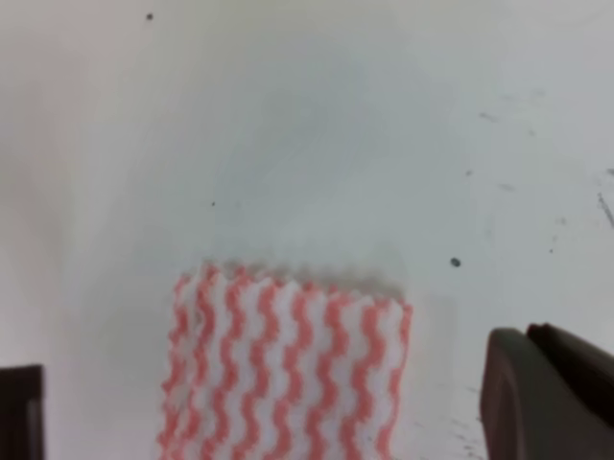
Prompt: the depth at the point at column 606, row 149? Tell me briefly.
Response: 222 millimeters or so.

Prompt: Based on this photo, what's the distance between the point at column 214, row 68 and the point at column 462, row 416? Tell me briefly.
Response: About 174 millimeters.

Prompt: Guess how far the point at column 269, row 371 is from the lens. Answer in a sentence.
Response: The point at column 269, row 371 sits about 236 millimeters away.

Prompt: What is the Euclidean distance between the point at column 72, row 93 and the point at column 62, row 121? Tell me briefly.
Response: Roughly 13 millimeters.

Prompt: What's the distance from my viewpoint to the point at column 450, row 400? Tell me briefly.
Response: Roughly 233 millimeters from the viewpoint.

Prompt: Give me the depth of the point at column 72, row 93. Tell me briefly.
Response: 254 millimeters from the camera.

